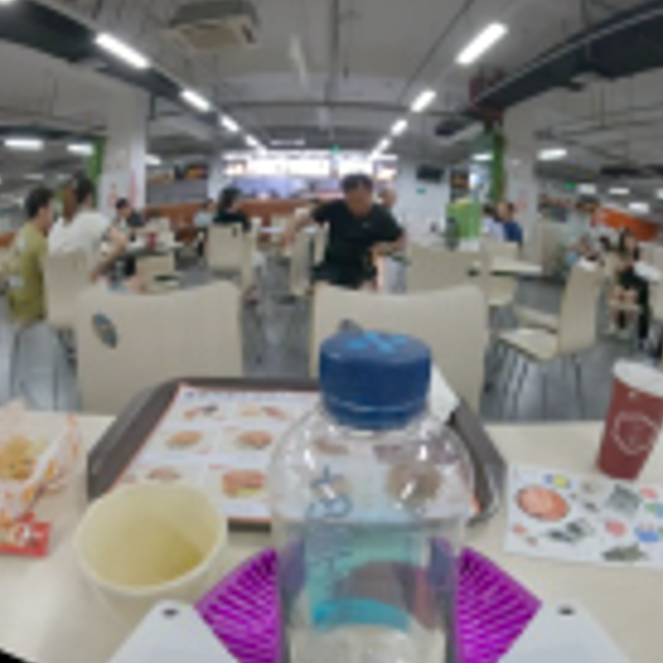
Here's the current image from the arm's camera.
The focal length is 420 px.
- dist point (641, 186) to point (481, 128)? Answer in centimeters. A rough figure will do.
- approximately 315 centimeters
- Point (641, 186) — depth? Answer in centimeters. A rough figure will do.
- approximately 580 centimeters
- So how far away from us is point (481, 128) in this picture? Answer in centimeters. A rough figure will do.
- approximately 637 centimeters
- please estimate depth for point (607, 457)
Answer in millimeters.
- approximately 397 millimeters
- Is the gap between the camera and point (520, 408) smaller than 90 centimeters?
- nope
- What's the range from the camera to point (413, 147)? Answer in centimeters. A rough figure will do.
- approximately 677 centimeters
